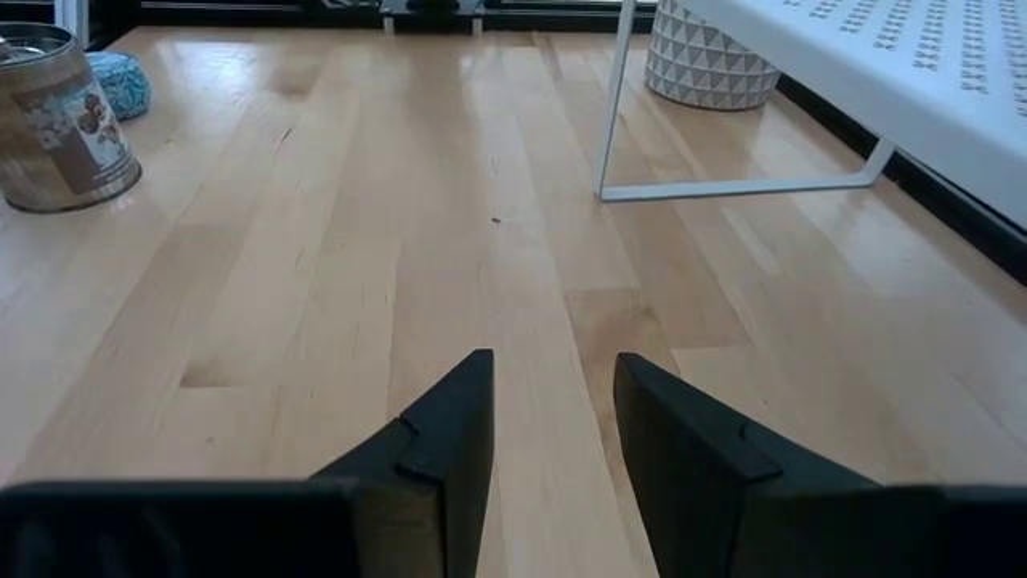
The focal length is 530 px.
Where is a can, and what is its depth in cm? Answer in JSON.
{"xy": [69, 166], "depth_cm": 31.4}
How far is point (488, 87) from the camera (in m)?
0.509
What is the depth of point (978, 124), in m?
0.113
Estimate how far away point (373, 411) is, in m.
0.229
